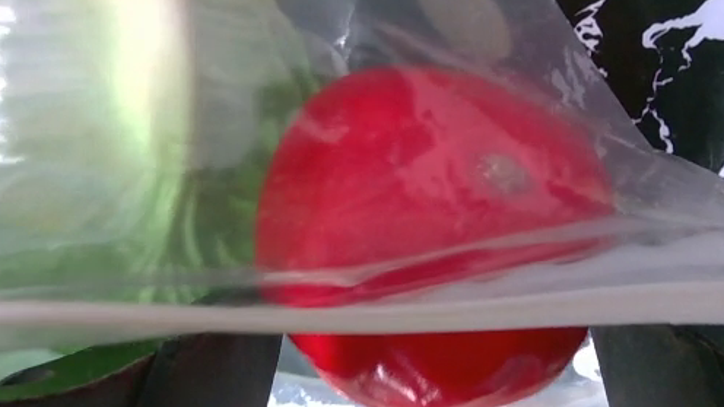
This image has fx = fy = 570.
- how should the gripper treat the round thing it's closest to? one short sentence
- Grip it gently so it doesn't bruise, and watch for the plastic bag snagging.
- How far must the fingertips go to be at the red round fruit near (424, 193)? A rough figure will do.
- about 4 centimetres
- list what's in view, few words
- red tomato-like fruit, clear plastic bag, leafy greens, black-and-white marbled surface, dark gripper fingers
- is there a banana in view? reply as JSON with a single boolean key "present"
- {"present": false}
